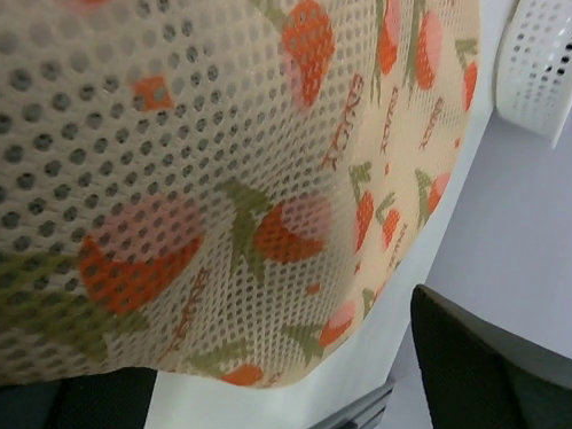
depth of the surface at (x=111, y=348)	8 centimetres
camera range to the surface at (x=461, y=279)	64 centimetres
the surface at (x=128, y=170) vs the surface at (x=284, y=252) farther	the surface at (x=284, y=252)
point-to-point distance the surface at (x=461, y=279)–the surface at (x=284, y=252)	58 centimetres
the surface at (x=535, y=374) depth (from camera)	8 centimetres
